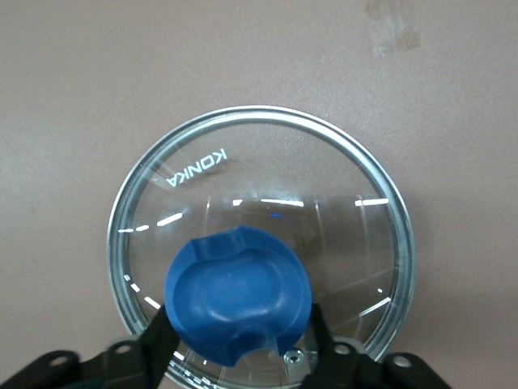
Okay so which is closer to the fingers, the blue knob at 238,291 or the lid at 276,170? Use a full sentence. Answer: Of the blue knob at 238,291 and the lid at 276,170, the one the claw is nearest to is the blue knob.
